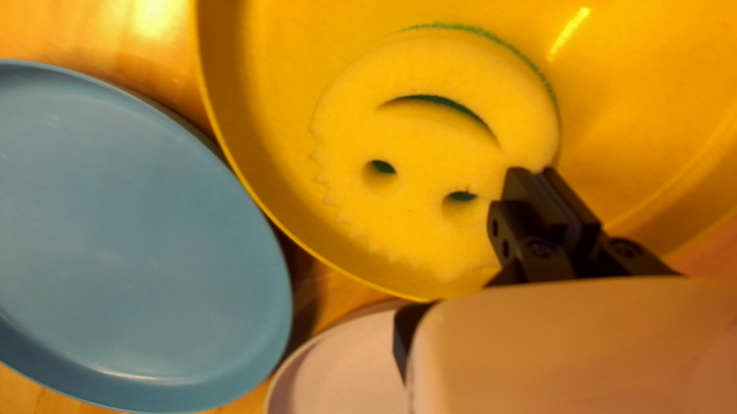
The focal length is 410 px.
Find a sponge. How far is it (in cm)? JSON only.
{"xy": [430, 137], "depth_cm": 15.3}
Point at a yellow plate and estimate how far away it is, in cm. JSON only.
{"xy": [660, 99], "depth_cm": 17.9}
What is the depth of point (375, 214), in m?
0.178
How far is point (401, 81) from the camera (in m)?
0.144
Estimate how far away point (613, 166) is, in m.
0.196
